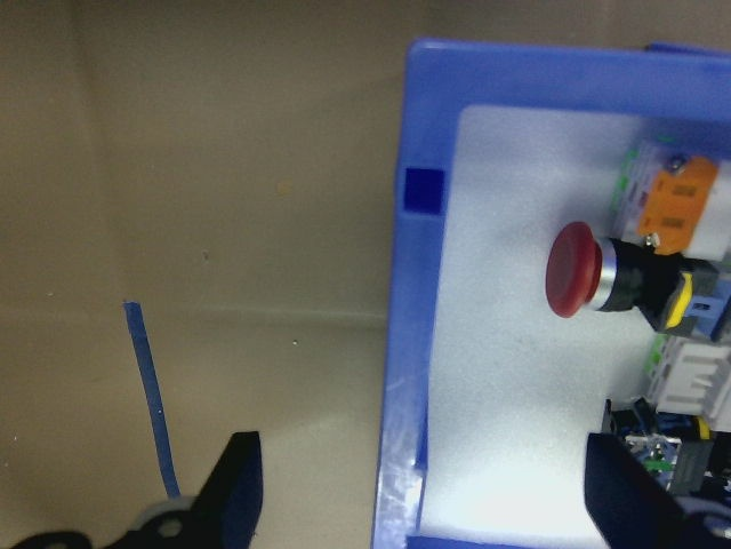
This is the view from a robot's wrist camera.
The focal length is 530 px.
How far from the camera would you say the red mushroom button is (cm)? A rough figure will do.
20 centimeters
